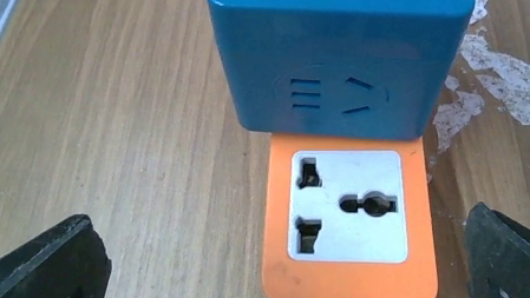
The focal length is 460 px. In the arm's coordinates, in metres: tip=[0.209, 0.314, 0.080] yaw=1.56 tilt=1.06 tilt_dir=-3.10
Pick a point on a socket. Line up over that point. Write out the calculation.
Socket: at (347, 218)
Spot straight below the gripper: (298, 278)
Offset right in the image ≈ 0.015 m
Offset up in the image ≈ 0.016 m
Image right, in the arm's axes = (cos(yaw), sin(yaw)) = (cos(1.56), sin(1.56)) = (0.011, 1.000)
Image up, in the arm's axes = (-sin(yaw), cos(yaw)) = (-1.000, 0.011)
Move = offset right · image right + offset up · image up = 0.015 · (0.011, 1.000) + 0.016 · (-1.000, 0.011) = (-0.016, 0.015) m
Target = tip + move = (0.209, 0.314) + (-0.016, 0.015) = (0.193, 0.329) m
Length of the move = √((-0.016)² + 0.015²) = 0.022 m
Already lined up (within 0.02 m)? 0.022 ≥ 0.02, so no
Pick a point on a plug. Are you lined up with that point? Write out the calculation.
Plug: at (347, 247)
Spot straight below the gripper: (298, 278)
Offset right in the image ≈ 0.014 m
Offset up in the image ≈ 0.008 m
Image right, in the arm's axes = (cos(yaw), sin(yaw)) = (cos(1.56), sin(1.56)) = (0.011, 1.000)
Image up, in the arm's axes = (-sin(yaw), cos(yaw)) = (-1.000, 0.011)
Move = offset right · image right + offset up · image up = 0.014 · (0.011, 1.000) + 0.008 · (-1.000, 0.011) = (-0.008, 0.014) m
Target = tip + move = (0.209, 0.314) + (-0.008, 0.014) = (0.201, 0.328) m
Length of the move = √((-0.008)² + 0.014²) = 0.016 m
Lined up (within 0.02 m)? 0.016 < 0.02, so yes
